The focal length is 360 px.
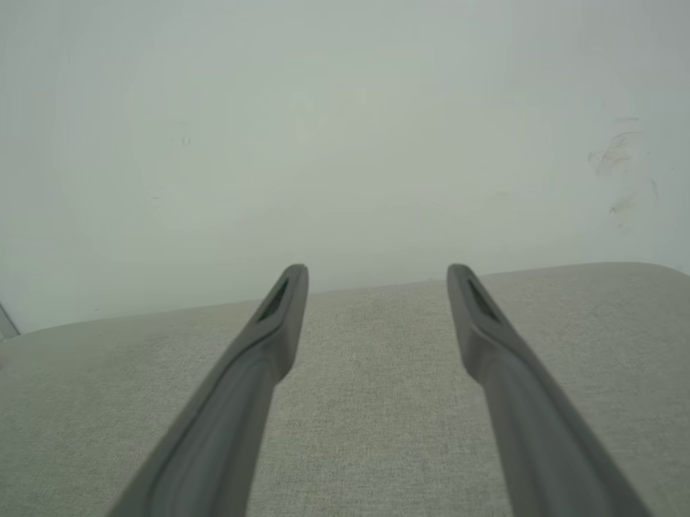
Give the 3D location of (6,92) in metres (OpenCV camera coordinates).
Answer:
(-0.638, -0.313, 0.671)

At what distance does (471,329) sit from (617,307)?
14.91 inches

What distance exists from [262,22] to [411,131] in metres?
0.293

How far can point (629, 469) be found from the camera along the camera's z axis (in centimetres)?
20.4

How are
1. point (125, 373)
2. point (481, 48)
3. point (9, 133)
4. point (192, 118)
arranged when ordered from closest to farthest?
point (125, 373)
point (481, 48)
point (192, 118)
point (9, 133)

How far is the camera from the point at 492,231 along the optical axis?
0.623 m

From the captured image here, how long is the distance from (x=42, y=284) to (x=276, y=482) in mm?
893

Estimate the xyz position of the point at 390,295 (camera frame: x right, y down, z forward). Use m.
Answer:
(0.063, 0.051, 0.476)

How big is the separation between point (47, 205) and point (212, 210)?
370 millimetres

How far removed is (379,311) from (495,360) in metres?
0.358

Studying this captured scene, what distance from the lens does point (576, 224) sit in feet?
1.941

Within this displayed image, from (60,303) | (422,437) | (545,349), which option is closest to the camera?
(422,437)

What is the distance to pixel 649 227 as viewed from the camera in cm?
57.2

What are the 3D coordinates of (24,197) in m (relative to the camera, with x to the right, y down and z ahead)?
(-0.672, -0.128, 0.758)

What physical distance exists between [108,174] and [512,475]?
835 millimetres

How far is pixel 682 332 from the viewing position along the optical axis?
0.982ft

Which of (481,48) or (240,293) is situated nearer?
(481,48)

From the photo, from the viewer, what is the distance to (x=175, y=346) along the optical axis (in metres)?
0.452

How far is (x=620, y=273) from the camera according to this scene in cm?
41.9

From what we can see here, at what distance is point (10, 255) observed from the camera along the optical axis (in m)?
0.830

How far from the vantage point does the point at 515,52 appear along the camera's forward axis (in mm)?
511

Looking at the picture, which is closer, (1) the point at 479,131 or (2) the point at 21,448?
(2) the point at 21,448

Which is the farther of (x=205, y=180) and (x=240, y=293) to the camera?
(x=240, y=293)
